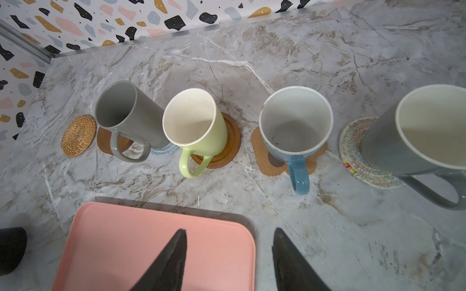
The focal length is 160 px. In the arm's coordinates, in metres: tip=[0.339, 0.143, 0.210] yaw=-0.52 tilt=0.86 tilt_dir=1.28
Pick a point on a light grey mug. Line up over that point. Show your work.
Light grey mug: pixel (122, 106)
Where the gripper would land: (258, 218)
Offset right in the image ≈ -0.222 m
Offset up in the image ≈ 0.178 m
Image right, in the arm's axes = (cos(yaw), sin(yaw)) = (cos(-0.52), sin(-0.52)) = (0.868, -0.497)
Image up, in the arm's axes = (-sin(yaw), cos(yaw)) = (0.497, 0.868)
Move = offset right × image right + offset up × image up = -0.222 × (0.868, -0.497) + 0.178 × (0.497, 0.868) = (-0.104, 0.265) m
Goal = tip + move = (0.339, 0.143) + (-0.104, 0.265) = (0.235, 0.408) m
Distance to move = √((-0.104)² + 0.265²) = 0.285 m
Lined up before moving (within 0.02 m)? 0.285 ≥ 0.02, so no
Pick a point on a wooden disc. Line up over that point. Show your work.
Wooden disc: pixel (225, 157)
Where the gripper would land: (258, 218)
Offset right in the image ≈ -0.051 m
Offset up in the image ≈ 0.100 m
Image right, in the arm's axes = (cos(yaw), sin(yaw)) = (cos(-0.52), sin(-0.52)) = (0.868, -0.497)
Image up, in the arm's axes = (-sin(yaw), cos(yaw)) = (0.497, 0.868)
Move = offset right × image right + offset up × image up = -0.051 × (0.868, -0.497) + 0.100 × (0.497, 0.868) = (0.005, 0.112) m
Goal = tip + move = (0.339, 0.143) + (0.005, 0.112) = (0.344, 0.255) m
Distance to move = √(0.005² + 0.112²) = 0.112 m
Lined up before moving (within 0.02 m)? 0.112 ≥ 0.02, so no
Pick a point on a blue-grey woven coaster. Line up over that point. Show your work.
Blue-grey woven coaster: pixel (165, 150)
Where the gripper would land: (258, 218)
Offset right in the image ≈ -0.183 m
Offset up in the image ≈ 0.124 m
Image right, in the arm's axes = (cos(yaw), sin(yaw)) = (cos(-0.52), sin(-0.52)) = (0.868, -0.497)
Image up, in the arm's axes = (-sin(yaw), cos(yaw)) = (0.497, 0.868)
Move = offset right × image right + offset up × image up = -0.183 × (0.868, -0.497) + 0.124 × (0.497, 0.868) = (-0.097, 0.199) m
Goal = tip + move = (0.339, 0.143) + (-0.097, 0.199) = (0.242, 0.342) m
Distance to move = √((-0.097)² + 0.199²) = 0.221 m
Lined up before moving (within 0.02 m)? 0.221 ≥ 0.02, so no
